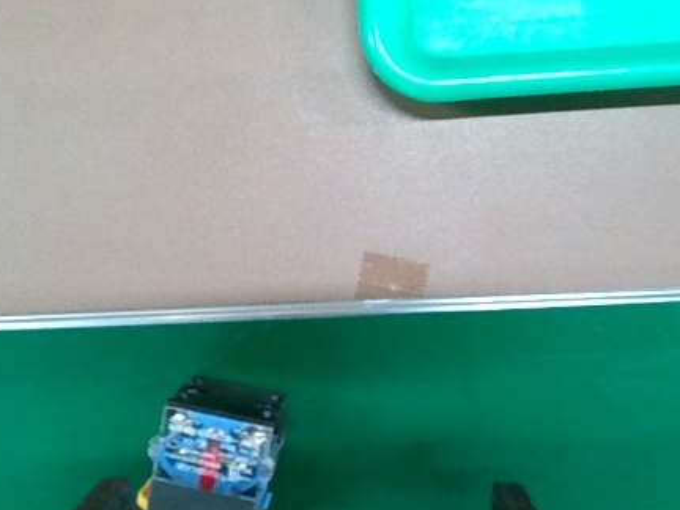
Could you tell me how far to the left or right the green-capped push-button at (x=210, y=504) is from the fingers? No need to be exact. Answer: About 3 cm left.
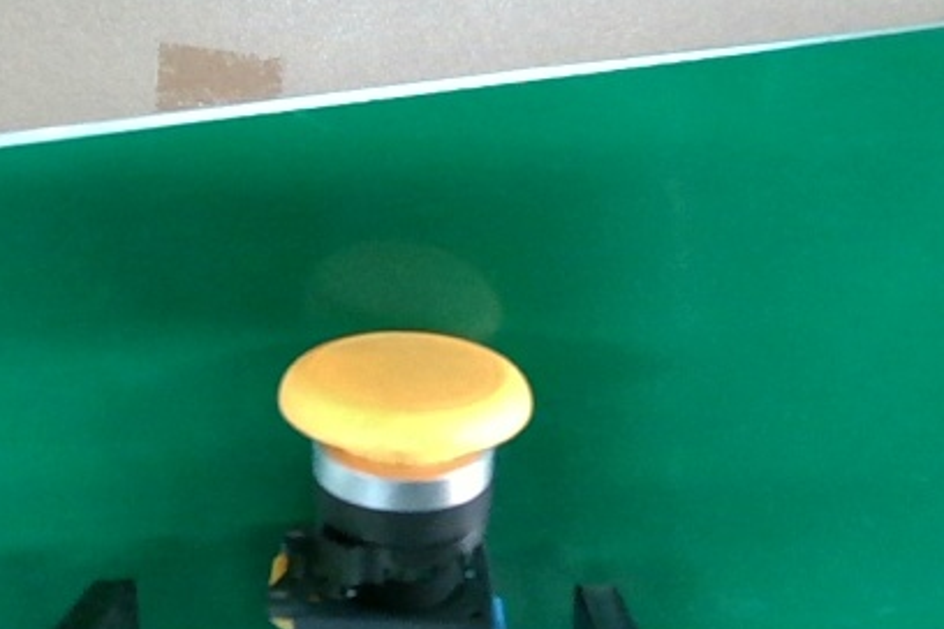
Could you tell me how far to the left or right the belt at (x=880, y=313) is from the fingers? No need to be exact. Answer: About 9 cm right.
